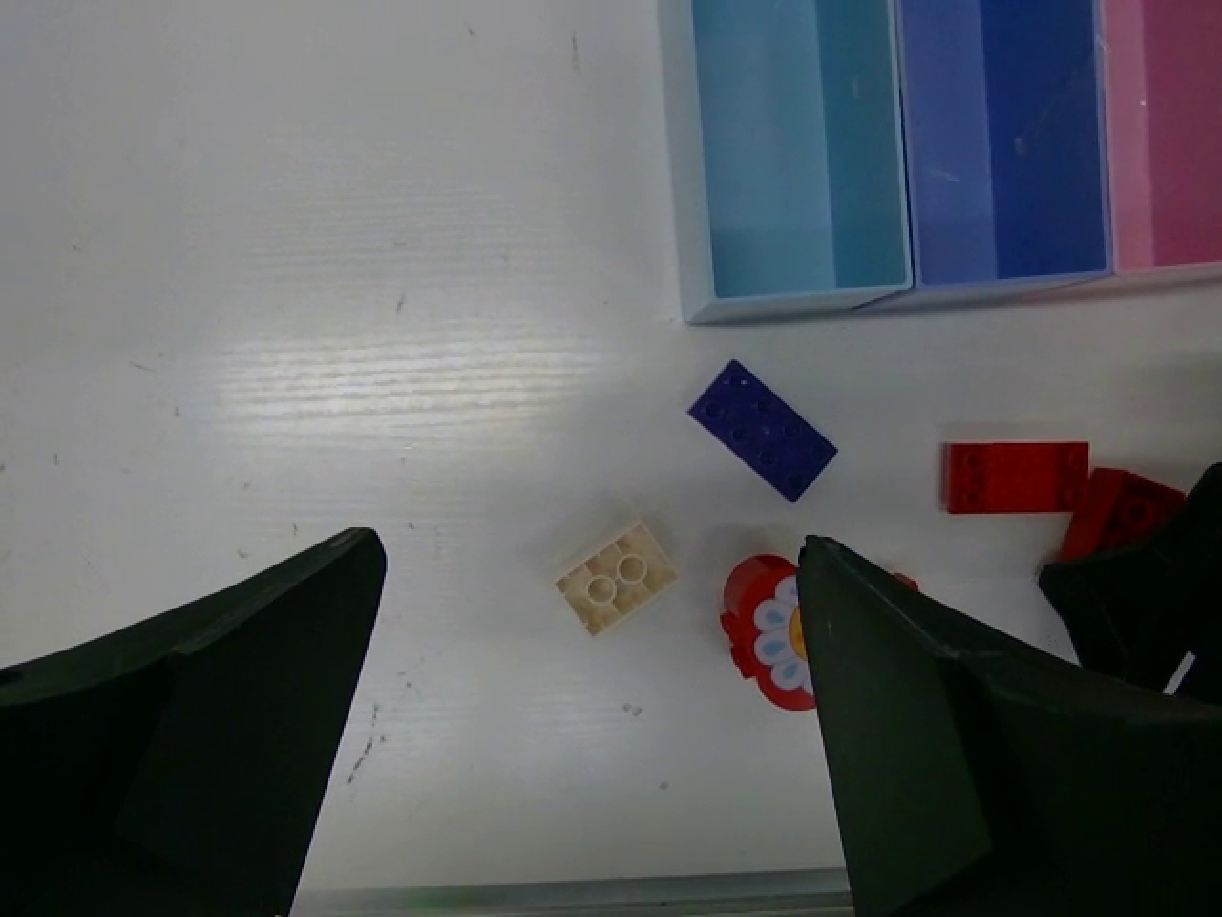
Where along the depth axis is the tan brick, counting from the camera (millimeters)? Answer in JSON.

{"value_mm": 322}

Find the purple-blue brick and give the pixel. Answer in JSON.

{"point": [762, 430]}

